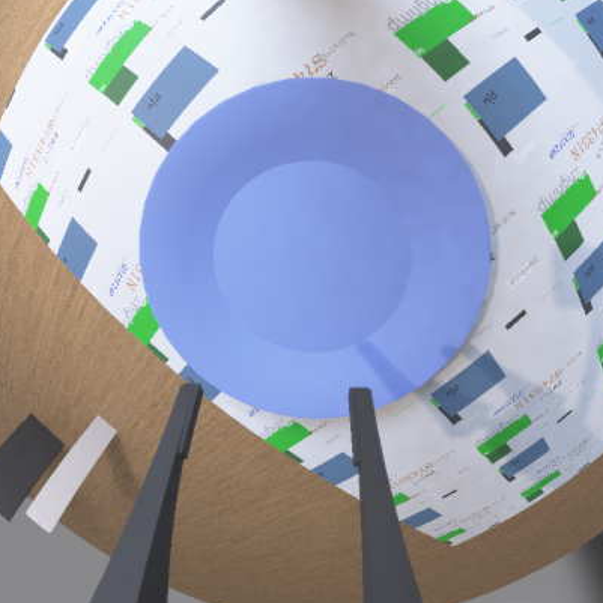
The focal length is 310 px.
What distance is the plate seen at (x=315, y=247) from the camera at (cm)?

20.3

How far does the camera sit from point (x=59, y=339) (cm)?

114.6

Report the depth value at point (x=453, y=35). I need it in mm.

140

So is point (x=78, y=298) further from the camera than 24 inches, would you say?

yes

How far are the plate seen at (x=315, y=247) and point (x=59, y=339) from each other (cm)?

149.0

